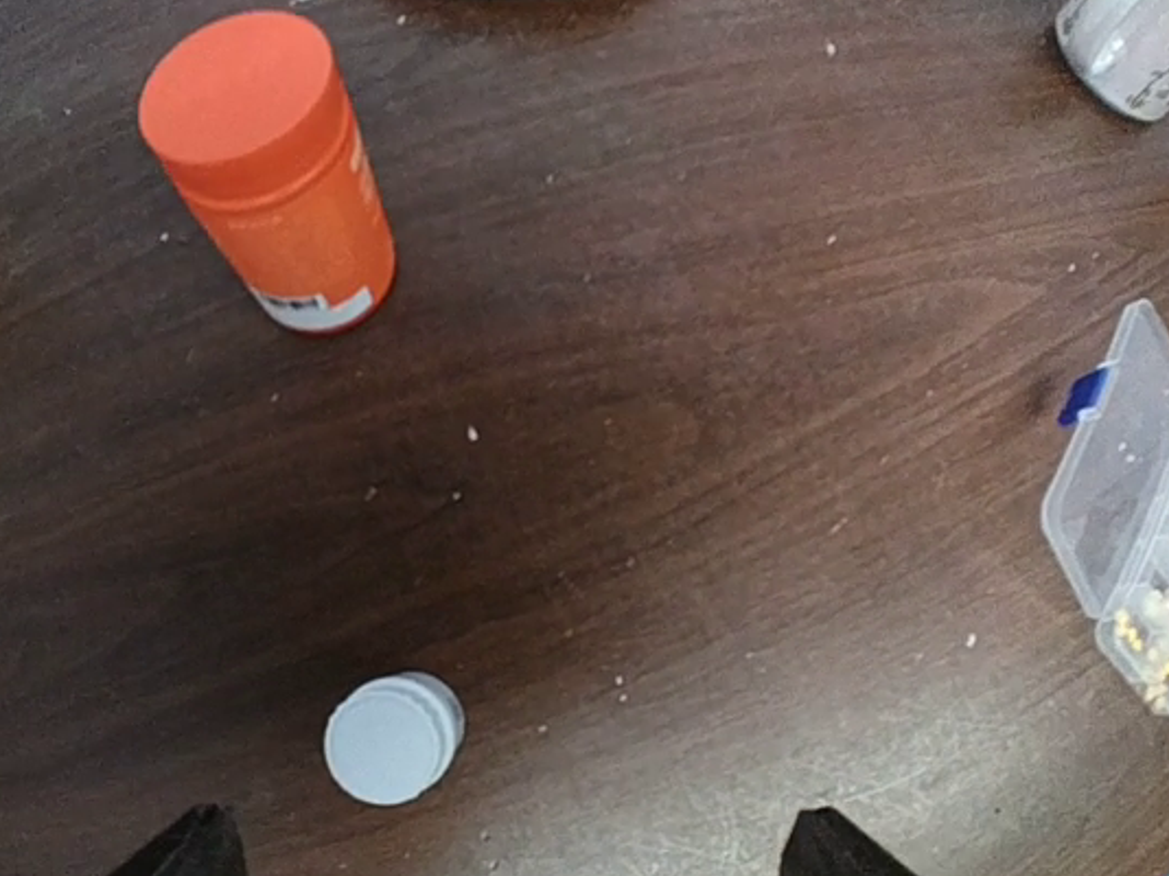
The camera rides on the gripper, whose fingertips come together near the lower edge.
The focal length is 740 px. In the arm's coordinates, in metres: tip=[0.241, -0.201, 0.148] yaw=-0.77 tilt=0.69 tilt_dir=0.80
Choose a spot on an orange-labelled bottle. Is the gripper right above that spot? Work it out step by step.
Orange-labelled bottle: pixel (248, 119)
Where the gripper would land: (515, 755)
Error right in the picture ≈ -0.063 m
Error up in the picture ≈ 0.148 m
Picture right, in the arm's axes = (cos(yaw), sin(yaw)) = (cos(-0.77), sin(-0.77)) = (0.718, -0.696)
Picture up, in the arm's axes = (-sin(yaw), cos(yaw)) = (0.696, 0.718)
Move = error right · picture right + error up · picture up = -0.063 · (0.718, -0.696) + 0.148 · (0.696, 0.718) = (0.058, 0.150) m
Target = tip + move = (0.241, -0.201) + (0.058, 0.150) = (0.299, -0.051) m
Length of the move = √(0.058² + 0.150²) = 0.161 m
Lined up (within 0.02 m)? 0.161 ≥ 0.02, so no
